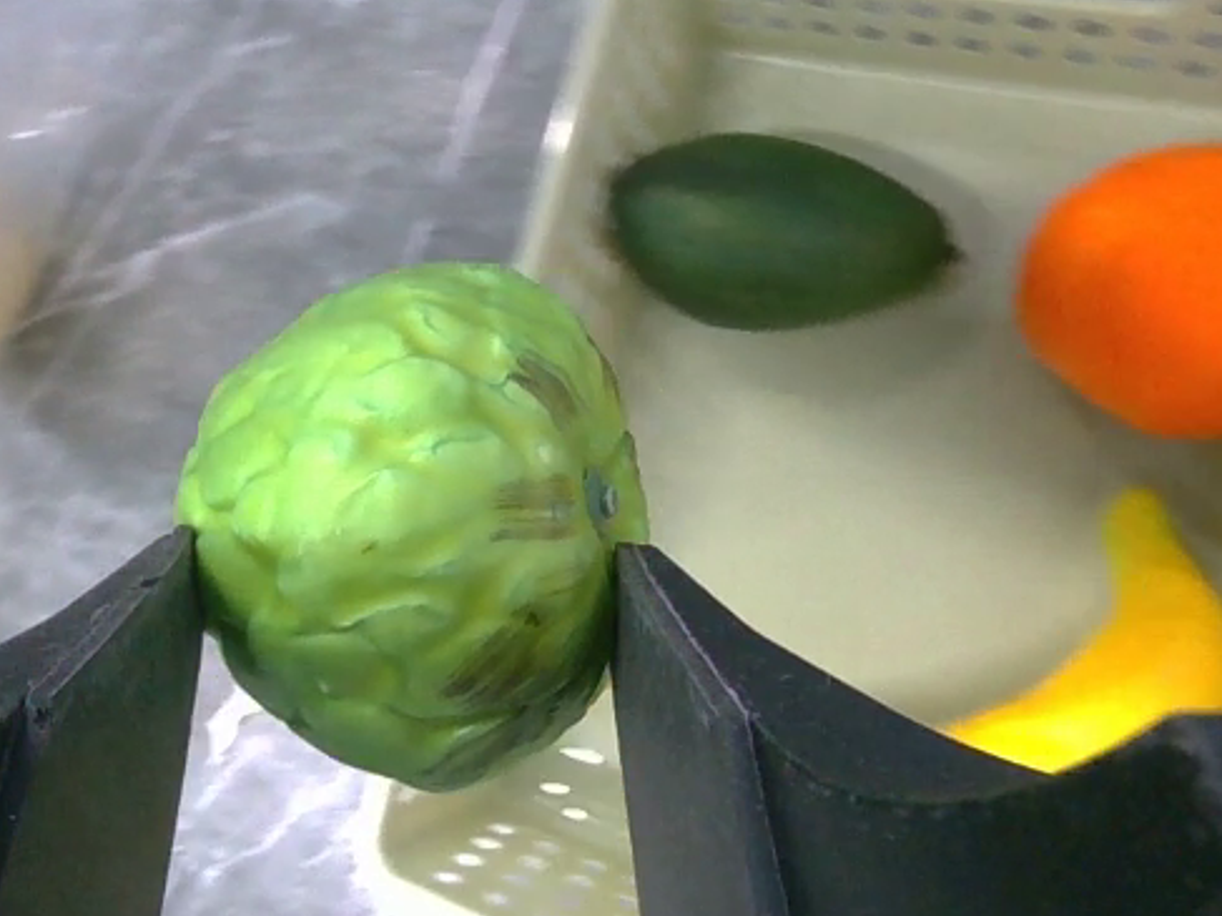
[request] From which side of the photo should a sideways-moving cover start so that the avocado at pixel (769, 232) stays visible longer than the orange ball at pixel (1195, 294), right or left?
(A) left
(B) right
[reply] (B)
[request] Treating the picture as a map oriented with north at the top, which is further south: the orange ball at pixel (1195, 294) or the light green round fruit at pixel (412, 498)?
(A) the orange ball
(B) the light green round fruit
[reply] (B)
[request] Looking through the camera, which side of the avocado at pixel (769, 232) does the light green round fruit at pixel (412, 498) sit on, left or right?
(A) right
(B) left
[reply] (B)
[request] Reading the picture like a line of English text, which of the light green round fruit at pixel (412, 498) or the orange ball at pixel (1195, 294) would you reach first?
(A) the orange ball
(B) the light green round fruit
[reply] (B)
